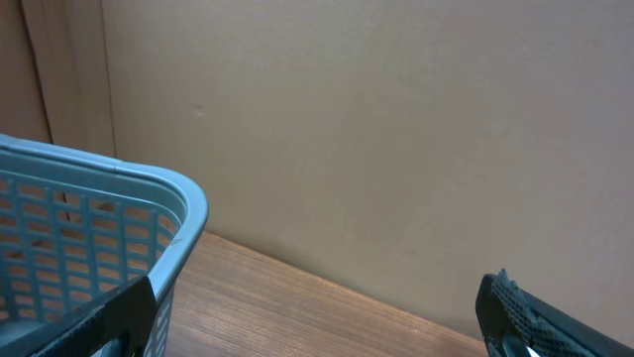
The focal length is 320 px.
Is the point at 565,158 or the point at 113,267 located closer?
the point at 113,267

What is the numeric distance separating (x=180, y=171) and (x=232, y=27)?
0.297 m

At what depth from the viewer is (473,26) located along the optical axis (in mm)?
381

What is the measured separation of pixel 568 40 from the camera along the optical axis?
35.7cm

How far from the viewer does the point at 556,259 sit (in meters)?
0.473

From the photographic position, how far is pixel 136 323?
8.6 cm

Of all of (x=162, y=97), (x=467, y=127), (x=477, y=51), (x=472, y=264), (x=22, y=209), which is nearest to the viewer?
(x=22, y=209)

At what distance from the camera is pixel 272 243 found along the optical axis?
2.095 feet

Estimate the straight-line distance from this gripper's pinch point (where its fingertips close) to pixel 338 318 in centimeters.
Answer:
49.9

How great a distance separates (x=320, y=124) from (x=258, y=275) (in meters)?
0.300

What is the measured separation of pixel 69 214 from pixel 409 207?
446mm

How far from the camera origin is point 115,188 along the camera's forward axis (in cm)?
31.6

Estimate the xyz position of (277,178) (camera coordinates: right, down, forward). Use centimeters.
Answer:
(-7.0, -0.2, 56.6)

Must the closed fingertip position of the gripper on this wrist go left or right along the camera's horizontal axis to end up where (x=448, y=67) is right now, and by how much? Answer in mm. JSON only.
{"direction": "right", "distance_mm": 168}

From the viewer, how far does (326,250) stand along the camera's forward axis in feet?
1.981

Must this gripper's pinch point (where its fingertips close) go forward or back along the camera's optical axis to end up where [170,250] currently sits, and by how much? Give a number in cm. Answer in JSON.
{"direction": "forward", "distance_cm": 14.3}

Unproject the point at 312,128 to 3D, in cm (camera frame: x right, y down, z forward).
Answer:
(-0.8, -8.0, 50.5)

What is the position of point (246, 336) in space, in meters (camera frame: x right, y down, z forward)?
(-0.109, 0.239, 0.487)

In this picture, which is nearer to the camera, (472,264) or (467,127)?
(467,127)

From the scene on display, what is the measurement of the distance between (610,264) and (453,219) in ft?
0.716

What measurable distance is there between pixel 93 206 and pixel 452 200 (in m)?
0.463

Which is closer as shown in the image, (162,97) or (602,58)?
(602,58)

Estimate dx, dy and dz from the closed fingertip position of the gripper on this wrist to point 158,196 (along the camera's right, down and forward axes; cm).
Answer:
(-15.5, -1.7, 21.8)

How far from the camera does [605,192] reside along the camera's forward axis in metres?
0.412

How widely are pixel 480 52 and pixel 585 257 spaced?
334mm

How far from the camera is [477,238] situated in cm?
49.8

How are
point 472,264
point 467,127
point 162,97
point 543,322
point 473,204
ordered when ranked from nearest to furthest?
point 543,322 < point 467,127 < point 473,204 < point 472,264 < point 162,97
